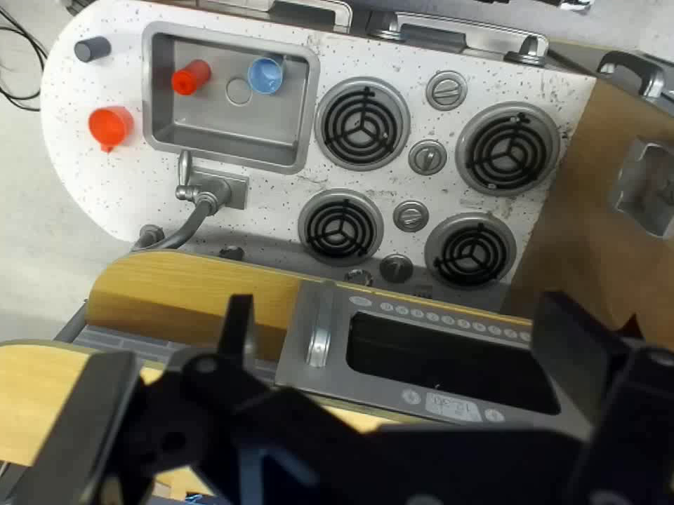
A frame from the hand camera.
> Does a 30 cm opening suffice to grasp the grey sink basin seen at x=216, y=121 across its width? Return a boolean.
true
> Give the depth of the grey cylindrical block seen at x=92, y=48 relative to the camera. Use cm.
68.3 cm
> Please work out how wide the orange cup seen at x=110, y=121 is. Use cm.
6.1 cm
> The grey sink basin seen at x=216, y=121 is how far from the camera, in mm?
809 mm
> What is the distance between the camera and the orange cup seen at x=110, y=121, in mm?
714 mm
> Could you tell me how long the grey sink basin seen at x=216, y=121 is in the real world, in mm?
245 mm
